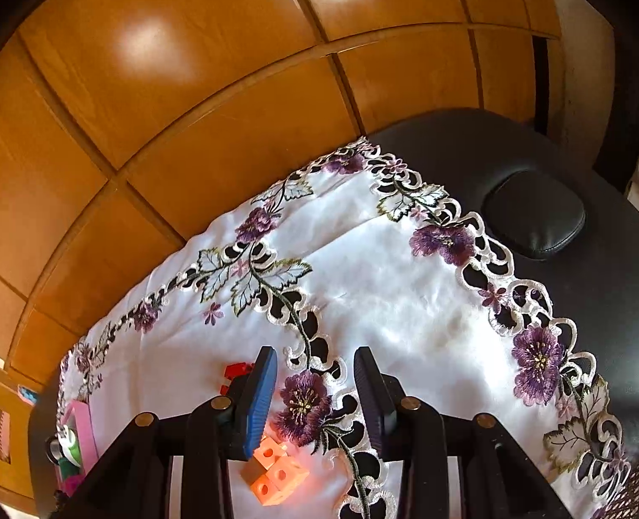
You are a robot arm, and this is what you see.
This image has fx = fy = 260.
Tell me which of point <440, 335> and point <439, 230> is more distant from the lens. Answer: point <439, 230>
Tell me which of point <288, 454> and the black cushioned insert near <535, 219> is more distant from the lens. Answer: the black cushioned insert near <535, 219>
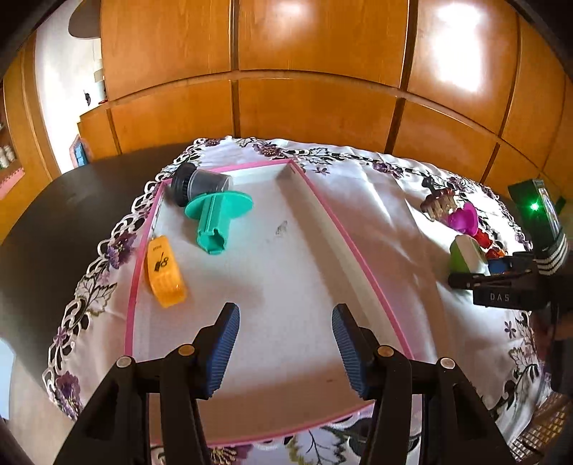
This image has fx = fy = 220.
Tell me which of the pink-rimmed white tray near <353, 247> and point <297, 347> is more distant from the lens. Answer: the pink-rimmed white tray near <353, 247>
Tell me which of the green spool near <215, 220> and the orange clip near <163, 274> is more distant from the lens. Answer: the green spool
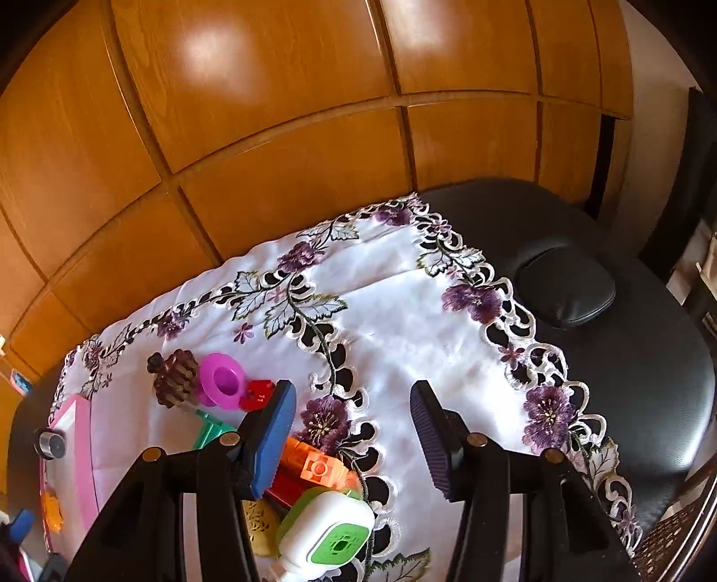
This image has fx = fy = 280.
Tell me which of the orange brick near <316, 468> and the white-and-green box near <326, 530> is more distant from the lens. Answer: the orange brick
Tell me which of point <565, 421> and point <172, 281> is more distant from the lens. Answer: point <172, 281>
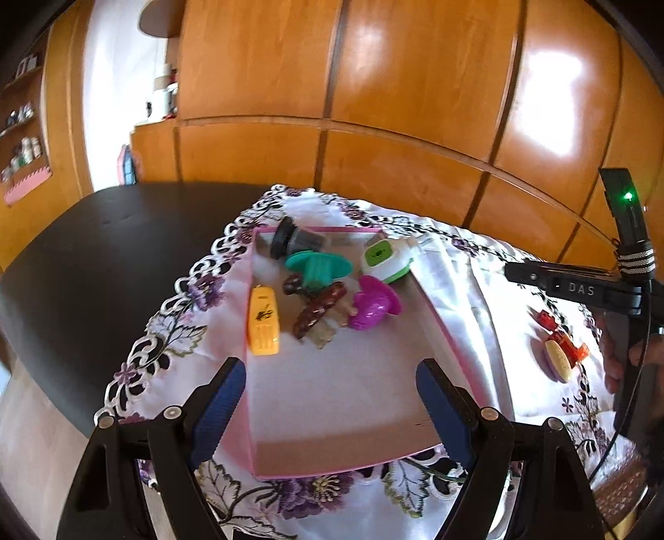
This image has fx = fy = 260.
Tell me which of the white-green plug near <385, 258> and the pink tray near <448, 355> is more distant from the lens. Answer: the white-green plug
Tell me which of point <480, 111> and point <497, 363> is more distant from the lens. Answer: point <480, 111>
